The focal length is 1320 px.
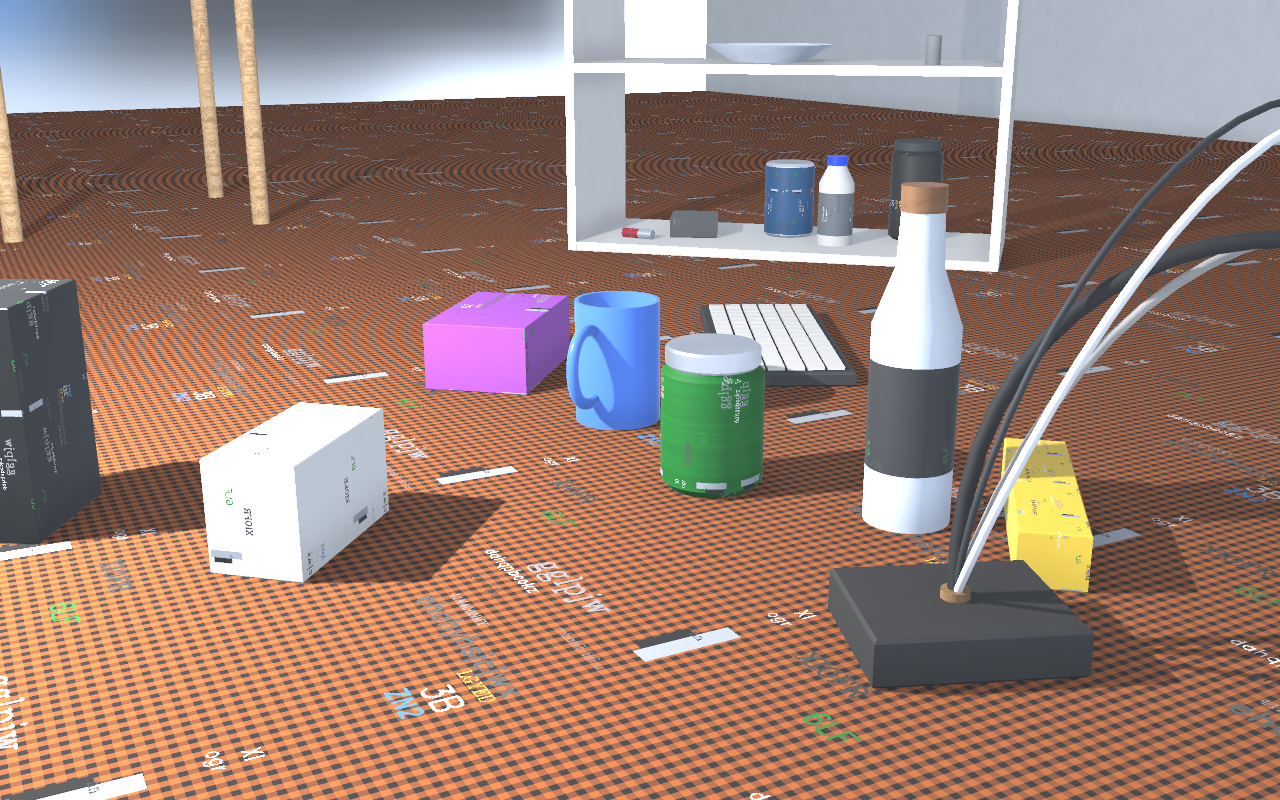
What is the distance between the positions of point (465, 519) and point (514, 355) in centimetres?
31.5

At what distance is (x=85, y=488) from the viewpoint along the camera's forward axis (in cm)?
93.8

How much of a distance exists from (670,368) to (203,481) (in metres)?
0.330

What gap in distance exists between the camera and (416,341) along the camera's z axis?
1.414 metres

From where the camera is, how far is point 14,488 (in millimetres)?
863

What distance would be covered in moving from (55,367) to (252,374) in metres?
0.393

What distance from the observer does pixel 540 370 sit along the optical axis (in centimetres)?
125.3

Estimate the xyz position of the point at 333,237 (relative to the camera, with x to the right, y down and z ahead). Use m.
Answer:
(-0.483, -0.256, 2.074)

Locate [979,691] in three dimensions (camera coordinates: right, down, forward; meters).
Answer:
(0.176, 0.151, 0.682)

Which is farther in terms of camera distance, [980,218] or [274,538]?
[980,218]

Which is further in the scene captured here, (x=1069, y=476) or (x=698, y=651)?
(x=1069, y=476)

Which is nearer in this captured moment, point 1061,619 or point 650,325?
point 1061,619

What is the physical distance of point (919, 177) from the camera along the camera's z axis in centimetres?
191.8

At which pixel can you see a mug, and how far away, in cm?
(615,360), 109.4 cm

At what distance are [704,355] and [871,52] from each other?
429.0 cm

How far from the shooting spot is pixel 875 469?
89.1 centimetres

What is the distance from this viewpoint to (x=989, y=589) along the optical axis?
2.416 feet

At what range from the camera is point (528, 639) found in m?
0.740
